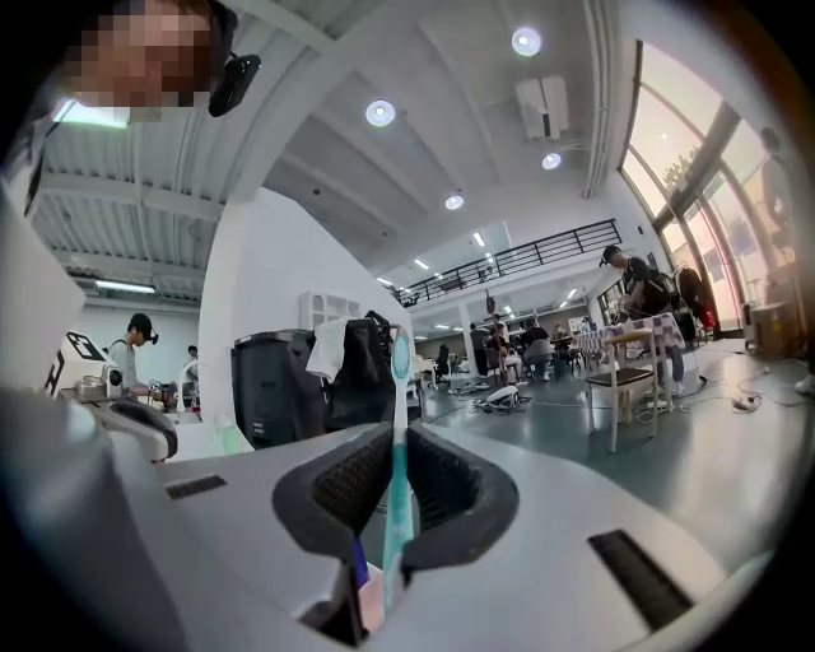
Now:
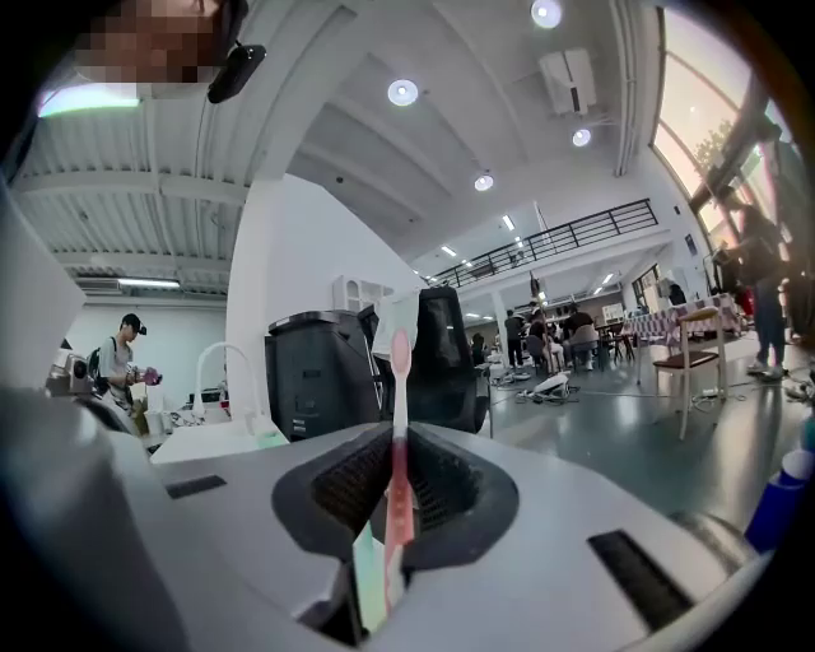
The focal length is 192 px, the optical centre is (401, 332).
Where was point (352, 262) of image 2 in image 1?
[319, 277]
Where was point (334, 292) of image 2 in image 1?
[300, 306]
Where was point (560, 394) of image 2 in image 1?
[509, 404]
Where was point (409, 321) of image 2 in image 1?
[336, 346]
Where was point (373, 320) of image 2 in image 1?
[314, 342]
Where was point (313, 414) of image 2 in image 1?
[270, 419]
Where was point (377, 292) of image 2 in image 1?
[343, 306]
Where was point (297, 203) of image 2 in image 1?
[270, 218]
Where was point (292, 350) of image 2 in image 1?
[253, 363]
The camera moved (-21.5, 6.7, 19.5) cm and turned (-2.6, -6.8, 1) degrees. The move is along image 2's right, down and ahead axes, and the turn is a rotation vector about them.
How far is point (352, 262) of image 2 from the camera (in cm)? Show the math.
In image 1: (319, 277)
Lens distortion: small
Without the rotation = (319, 277) rotated by (2.6, 6.8, -1) degrees = (343, 271)
Parallax in x = 343 - 352 = -9 px, too small to triangulate
Depth by eye ≈ 286.3 cm
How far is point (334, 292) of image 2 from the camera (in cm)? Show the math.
In image 1: (300, 306)
Lens distortion: small
Without the rotation = (300, 306) rotated by (2.6, 6.8, -1) degrees = (326, 300)
Parallax in x = 326 - 334 = -8 px, too small to triangulate
Depth by eye ≈ 255.7 cm
